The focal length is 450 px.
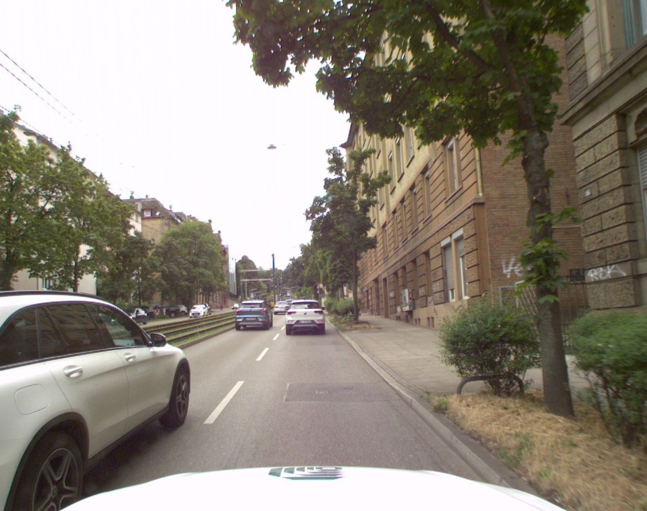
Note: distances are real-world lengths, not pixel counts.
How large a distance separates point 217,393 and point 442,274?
11.5 m

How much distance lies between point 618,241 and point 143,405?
7709mm

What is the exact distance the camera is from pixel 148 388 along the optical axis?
14.4 ft

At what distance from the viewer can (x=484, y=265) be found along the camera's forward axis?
12.8m

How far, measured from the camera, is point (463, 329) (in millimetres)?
5498

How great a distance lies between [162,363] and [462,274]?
12313 mm

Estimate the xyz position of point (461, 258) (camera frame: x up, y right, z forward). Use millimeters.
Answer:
(-147, 4613, 15444)

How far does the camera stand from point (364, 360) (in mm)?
11078

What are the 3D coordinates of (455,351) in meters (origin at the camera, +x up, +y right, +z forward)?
(-1.25, 1.71, 5.86)

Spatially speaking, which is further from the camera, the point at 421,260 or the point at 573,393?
the point at 421,260

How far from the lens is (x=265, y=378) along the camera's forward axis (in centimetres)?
866

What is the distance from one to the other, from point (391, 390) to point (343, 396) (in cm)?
91

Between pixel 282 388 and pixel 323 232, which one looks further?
pixel 323 232

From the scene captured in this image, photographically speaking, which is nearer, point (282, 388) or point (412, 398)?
point (412, 398)

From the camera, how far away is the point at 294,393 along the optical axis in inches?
284

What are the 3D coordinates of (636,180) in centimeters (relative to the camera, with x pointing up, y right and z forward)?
(117, 503, 770)

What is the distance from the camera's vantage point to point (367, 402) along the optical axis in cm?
657

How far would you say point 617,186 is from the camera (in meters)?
7.87

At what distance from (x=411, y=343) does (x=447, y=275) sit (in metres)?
3.95

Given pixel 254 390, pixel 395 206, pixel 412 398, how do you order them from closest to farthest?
pixel 412 398, pixel 254 390, pixel 395 206

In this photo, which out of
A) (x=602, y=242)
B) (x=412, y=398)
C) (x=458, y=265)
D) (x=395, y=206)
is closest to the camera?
(x=412, y=398)

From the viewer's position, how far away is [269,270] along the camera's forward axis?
7336cm

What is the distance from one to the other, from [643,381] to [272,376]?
703 centimetres
